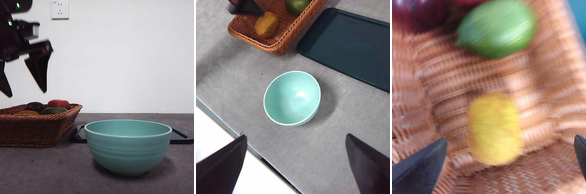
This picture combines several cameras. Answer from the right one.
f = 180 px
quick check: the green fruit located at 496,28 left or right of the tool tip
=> Should be left.
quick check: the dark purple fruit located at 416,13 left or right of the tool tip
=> Should be left.
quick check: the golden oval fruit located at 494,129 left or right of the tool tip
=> Should be left.
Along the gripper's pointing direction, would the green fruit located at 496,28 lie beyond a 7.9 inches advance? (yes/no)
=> no
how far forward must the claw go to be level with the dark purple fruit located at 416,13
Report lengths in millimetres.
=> Roughly 84 millimetres.
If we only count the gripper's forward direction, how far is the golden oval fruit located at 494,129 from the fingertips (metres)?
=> 0.043 metres ahead.
